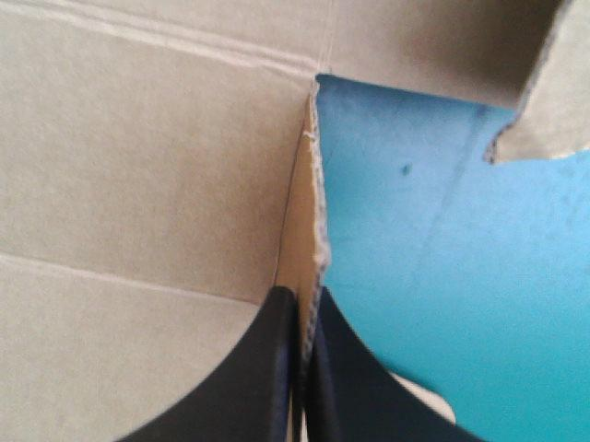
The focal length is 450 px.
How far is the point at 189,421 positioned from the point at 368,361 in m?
0.034

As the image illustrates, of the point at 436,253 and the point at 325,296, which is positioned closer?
the point at 325,296

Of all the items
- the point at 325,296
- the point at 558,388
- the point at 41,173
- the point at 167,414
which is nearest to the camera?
the point at 167,414

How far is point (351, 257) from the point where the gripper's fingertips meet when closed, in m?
0.077

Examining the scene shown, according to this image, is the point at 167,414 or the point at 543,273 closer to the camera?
the point at 167,414

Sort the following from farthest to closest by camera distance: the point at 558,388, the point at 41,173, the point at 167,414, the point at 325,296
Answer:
the point at 558,388 > the point at 41,173 > the point at 325,296 > the point at 167,414

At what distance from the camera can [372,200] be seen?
189 millimetres

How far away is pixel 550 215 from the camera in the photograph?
0.192m

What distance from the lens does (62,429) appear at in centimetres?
21.0

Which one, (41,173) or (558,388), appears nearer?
(41,173)

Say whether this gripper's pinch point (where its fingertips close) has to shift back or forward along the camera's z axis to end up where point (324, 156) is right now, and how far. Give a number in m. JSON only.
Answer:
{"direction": "forward", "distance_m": 0.061}

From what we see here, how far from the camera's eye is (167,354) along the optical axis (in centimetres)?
20.2

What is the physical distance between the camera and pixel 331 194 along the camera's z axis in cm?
18.8

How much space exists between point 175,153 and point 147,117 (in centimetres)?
1.7

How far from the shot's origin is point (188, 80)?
172mm

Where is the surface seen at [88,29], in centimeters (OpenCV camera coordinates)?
(-7.4, -6.2, 16.7)

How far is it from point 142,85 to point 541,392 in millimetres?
222

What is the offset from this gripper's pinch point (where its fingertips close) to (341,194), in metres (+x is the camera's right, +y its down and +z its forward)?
(0.018, -0.034, 0.065)

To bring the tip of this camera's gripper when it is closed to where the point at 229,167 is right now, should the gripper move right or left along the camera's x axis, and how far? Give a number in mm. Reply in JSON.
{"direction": "left", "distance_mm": 27}

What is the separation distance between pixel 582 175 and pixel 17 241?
233 millimetres

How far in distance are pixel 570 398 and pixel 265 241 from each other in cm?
16.3

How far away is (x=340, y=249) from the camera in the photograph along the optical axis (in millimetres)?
194

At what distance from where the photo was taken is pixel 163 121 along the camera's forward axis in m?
0.176

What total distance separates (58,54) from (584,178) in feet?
0.693

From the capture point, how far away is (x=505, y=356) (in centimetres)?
20.9

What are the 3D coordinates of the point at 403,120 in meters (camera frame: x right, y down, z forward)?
(0.043, -0.031, 0.180)

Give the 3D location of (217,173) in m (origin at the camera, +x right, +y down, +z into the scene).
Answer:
(-0.031, -0.010, 0.182)
